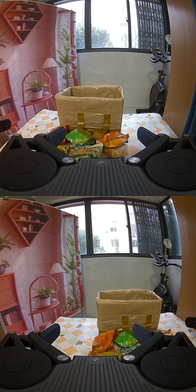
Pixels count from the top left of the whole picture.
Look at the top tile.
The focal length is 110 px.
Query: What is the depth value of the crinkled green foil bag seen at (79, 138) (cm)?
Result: 39.9 cm
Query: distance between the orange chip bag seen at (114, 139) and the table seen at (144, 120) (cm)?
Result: 36.9 cm
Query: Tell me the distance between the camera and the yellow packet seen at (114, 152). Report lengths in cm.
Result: 36.3 cm
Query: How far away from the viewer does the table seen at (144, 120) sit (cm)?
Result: 67.6 cm
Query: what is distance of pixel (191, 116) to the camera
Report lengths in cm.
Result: 40.7 cm
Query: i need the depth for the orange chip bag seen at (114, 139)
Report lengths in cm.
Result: 39.2 cm
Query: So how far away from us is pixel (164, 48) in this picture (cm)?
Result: 177.0 cm
